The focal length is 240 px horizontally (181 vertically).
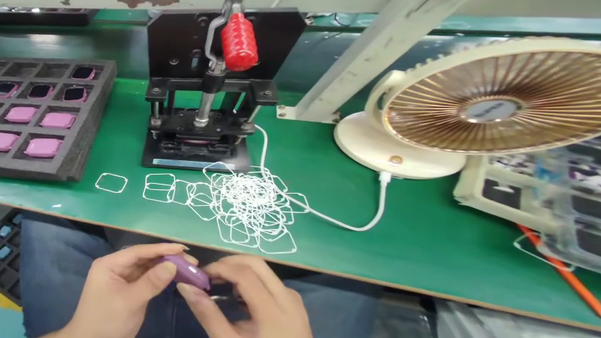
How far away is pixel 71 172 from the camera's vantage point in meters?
0.242

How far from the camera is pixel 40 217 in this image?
12.87 inches

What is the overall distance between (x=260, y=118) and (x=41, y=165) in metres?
0.385

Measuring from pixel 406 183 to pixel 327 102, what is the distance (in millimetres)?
178

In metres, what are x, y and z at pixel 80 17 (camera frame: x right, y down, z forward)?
(-0.524, -0.577, 0.451)

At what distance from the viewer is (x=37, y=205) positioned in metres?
0.227

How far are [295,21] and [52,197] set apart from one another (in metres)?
0.403

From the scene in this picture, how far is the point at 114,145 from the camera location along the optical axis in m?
0.331

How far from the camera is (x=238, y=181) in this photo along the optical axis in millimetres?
380

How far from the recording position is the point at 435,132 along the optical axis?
43.7 centimetres

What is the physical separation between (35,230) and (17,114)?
0.314m

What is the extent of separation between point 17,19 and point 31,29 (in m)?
0.056

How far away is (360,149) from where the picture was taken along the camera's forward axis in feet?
1.584

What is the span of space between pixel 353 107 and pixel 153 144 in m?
0.347

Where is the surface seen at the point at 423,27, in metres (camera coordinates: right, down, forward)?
(0.112, -0.191, 0.347)

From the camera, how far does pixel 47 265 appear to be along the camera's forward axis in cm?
29.9

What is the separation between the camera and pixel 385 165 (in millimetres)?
478

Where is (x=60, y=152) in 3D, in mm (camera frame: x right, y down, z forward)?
(-267, -19, 213)
